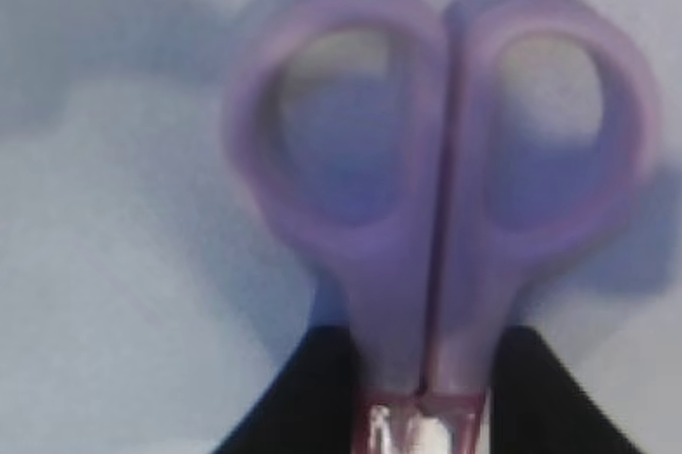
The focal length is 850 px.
<question>Find the gripper-frame vertical offset from the pointing axis to the pink plastic-handled scissors. Give it in centimetres. Number only. Positive means down.</question>
<answer>-2</answer>
<question>Estimate the distance from the camera to the pink plastic-handled scissors. Give it in centimetres. Number only.</question>
<answer>12</answer>
